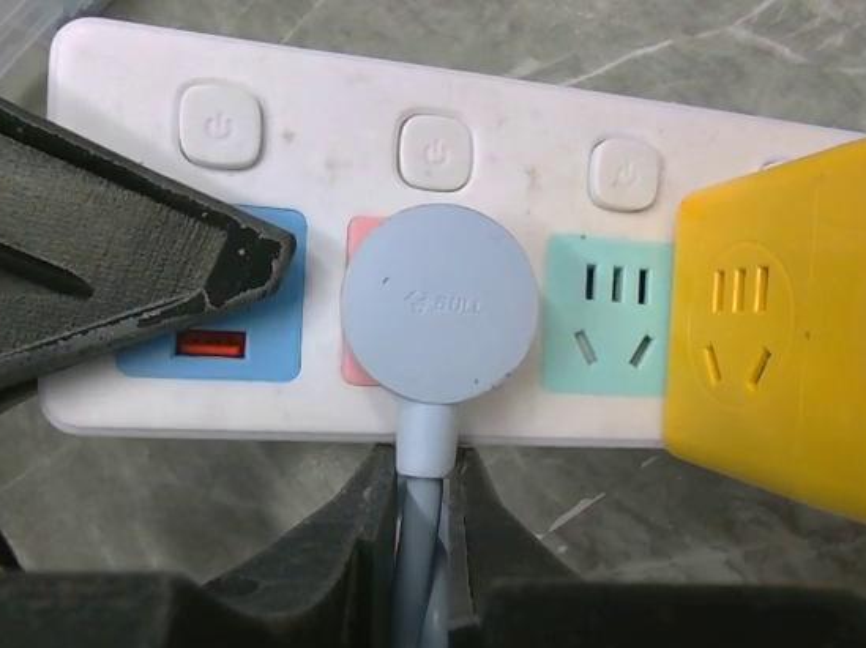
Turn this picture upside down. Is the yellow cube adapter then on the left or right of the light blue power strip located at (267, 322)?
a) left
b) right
a)
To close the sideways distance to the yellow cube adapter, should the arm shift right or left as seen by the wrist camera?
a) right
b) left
a)
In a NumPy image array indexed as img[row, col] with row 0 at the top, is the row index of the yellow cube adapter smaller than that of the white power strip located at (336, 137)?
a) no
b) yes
a)
